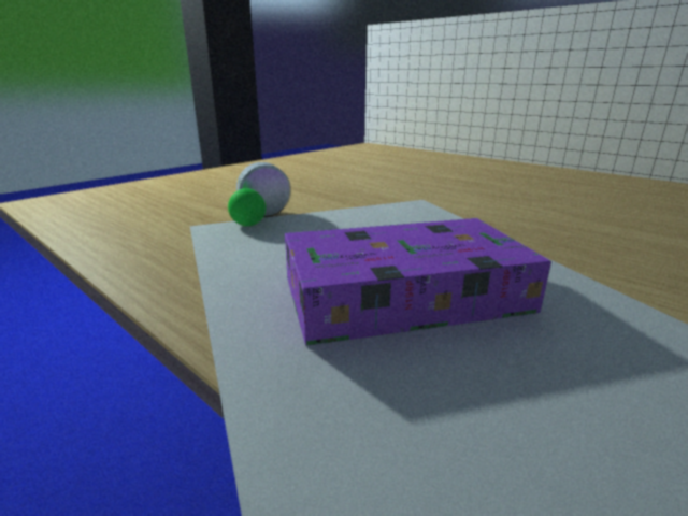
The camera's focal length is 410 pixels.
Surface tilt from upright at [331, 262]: 90 degrees
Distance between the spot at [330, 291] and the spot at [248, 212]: 307 millimeters
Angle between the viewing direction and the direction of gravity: 66 degrees
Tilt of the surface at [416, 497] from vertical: 90 degrees
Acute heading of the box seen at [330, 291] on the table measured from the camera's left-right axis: 14 degrees
